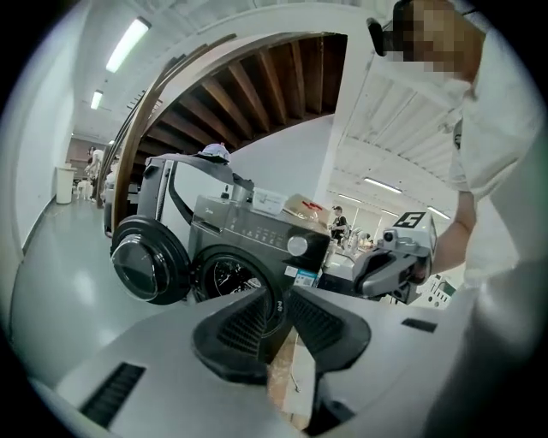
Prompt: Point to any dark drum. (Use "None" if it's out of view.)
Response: 225,276

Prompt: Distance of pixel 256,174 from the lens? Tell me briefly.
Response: Estimated at 1.97 m.

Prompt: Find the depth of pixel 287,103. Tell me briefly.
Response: It's about 1.41 m away.

